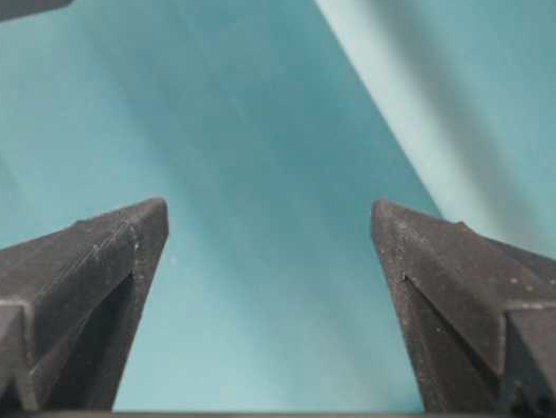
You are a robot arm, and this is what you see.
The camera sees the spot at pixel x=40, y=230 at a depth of 444 mm.
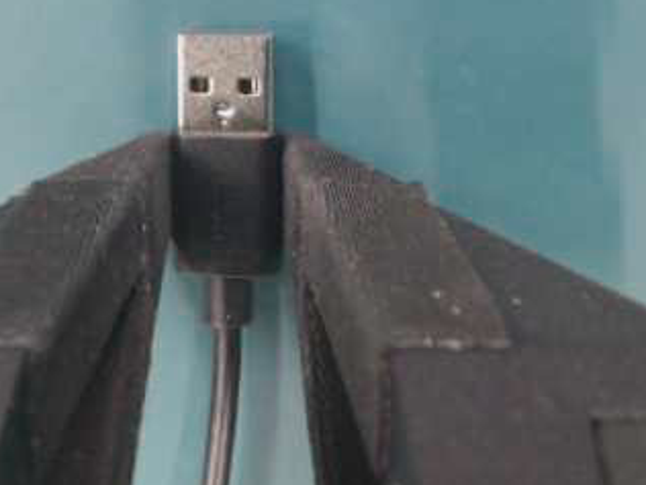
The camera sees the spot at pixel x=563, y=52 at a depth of 154 mm.
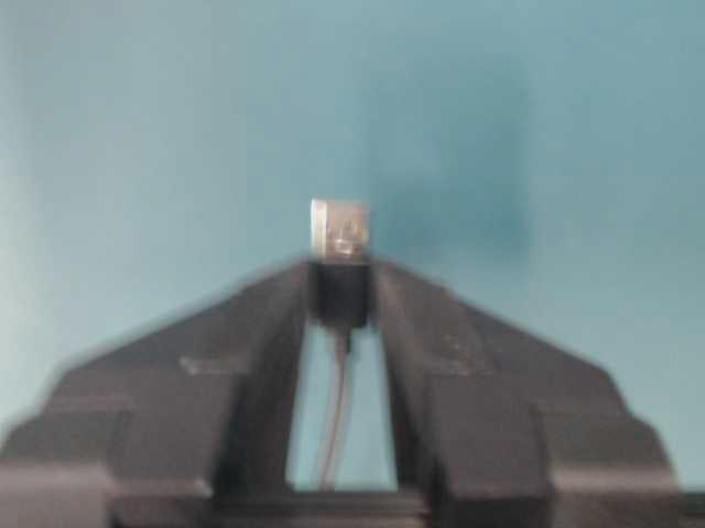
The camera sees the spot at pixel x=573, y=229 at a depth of 177 mm.
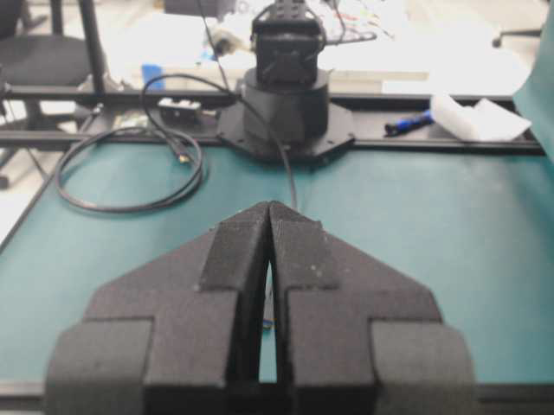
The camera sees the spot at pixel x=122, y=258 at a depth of 451 mm.
